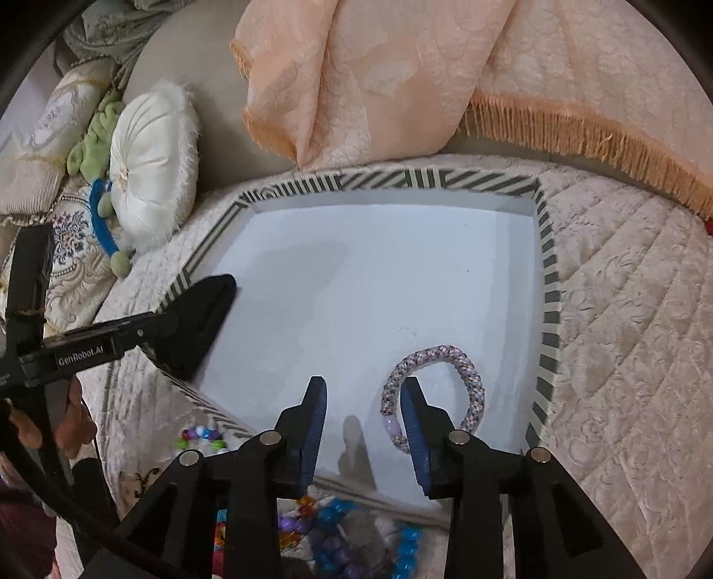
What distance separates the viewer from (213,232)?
0.915ft

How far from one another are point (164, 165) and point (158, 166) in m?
0.014

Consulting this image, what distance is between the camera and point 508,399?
12.4 cm

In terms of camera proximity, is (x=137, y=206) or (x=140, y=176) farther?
(x=137, y=206)

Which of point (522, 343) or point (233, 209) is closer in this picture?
point (522, 343)

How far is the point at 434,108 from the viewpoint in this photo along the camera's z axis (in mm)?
209

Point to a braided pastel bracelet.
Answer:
(468, 370)

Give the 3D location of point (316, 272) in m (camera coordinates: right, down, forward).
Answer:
(-0.035, -0.036, 0.222)

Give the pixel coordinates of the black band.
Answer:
(205, 307)

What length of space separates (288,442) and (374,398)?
0.258 feet

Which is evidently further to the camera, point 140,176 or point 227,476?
point 140,176

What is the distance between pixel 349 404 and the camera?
6.10 inches

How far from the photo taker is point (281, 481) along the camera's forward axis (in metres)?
0.065

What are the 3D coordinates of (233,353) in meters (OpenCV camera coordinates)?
(-0.103, 0.030, 0.208)

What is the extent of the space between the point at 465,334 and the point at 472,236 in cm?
8.2

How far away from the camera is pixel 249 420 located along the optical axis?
0.171m

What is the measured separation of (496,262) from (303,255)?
6.35 inches

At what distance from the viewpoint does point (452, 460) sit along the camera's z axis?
7.1 centimetres

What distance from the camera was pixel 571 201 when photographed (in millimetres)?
176
